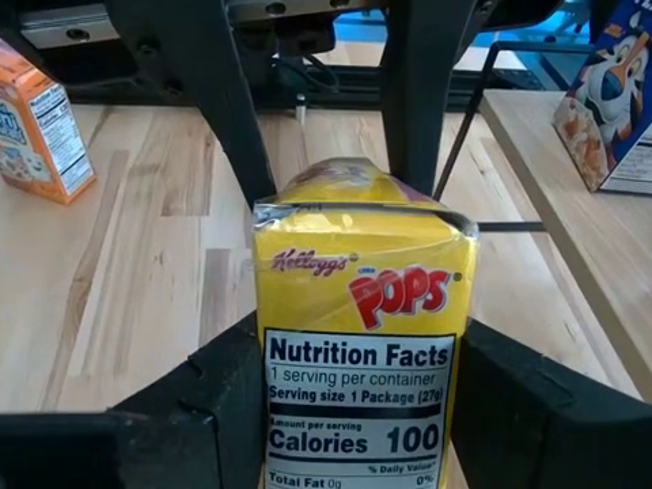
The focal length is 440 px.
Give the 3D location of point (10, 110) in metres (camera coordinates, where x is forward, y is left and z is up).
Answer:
(0.331, 0.245, 0.104)

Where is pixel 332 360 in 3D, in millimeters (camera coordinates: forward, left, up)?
(82, -1, -22)

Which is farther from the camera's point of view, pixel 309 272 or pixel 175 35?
pixel 175 35

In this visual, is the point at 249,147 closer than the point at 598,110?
Yes

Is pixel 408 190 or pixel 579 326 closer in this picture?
pixel 408 190

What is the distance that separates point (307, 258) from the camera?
7.9 centimetres

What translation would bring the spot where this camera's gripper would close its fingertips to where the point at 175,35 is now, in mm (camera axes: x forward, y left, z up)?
(1, 46, 72)

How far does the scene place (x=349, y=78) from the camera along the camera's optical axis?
22.30 inches

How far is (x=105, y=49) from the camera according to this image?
0.147 meters

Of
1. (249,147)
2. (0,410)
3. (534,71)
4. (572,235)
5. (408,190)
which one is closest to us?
(408,190)

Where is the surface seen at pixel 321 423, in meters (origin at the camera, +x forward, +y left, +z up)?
(0.084, 0.001, -0.034)

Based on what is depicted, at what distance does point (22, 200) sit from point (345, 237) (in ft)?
1.405

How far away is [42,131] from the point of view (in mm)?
341

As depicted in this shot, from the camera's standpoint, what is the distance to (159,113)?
19.93 inches

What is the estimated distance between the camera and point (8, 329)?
1.034 feet

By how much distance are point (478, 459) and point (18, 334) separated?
34.5 centimetres

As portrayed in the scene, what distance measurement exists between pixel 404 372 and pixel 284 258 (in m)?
0.031

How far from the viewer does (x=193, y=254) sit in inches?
14.88

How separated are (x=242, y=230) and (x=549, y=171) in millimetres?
254

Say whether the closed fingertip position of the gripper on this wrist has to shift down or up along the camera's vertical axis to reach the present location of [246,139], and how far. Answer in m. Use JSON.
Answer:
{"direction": "up", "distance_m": 0.047}

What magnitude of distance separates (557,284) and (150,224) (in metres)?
0.372

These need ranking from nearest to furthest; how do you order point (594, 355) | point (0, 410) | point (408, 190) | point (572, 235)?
point (408, 190) → point (572, 235) → point (0, 410) → point (594, 355)

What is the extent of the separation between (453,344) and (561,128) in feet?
0.822

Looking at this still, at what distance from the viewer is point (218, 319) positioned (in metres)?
0.339

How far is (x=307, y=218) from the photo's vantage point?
81 millimetres

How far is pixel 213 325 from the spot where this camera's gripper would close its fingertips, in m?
0.249

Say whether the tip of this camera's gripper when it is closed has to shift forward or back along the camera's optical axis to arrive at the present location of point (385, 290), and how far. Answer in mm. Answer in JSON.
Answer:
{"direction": "back", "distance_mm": 29}
